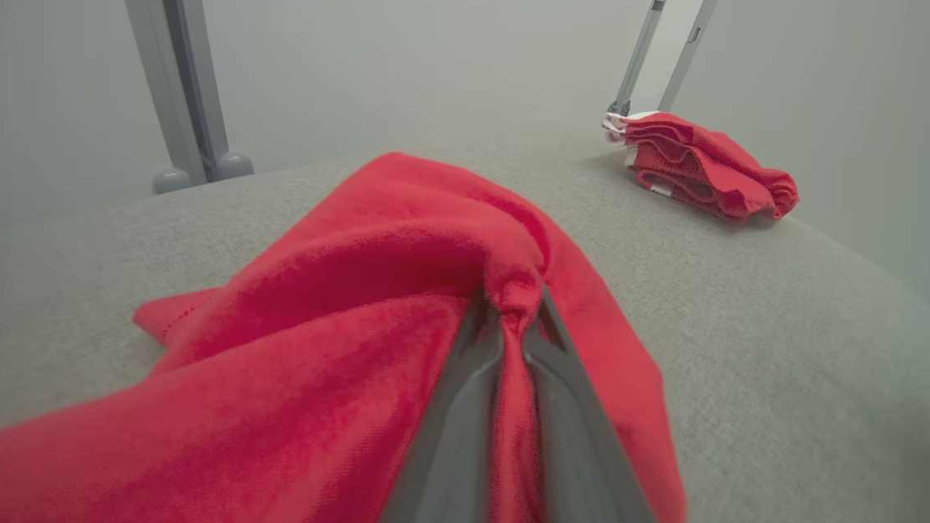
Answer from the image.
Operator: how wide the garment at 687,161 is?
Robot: roughly 6 cm
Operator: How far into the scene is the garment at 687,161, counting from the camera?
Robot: roughly 33 cm
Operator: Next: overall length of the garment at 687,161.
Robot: roughly 18 cm
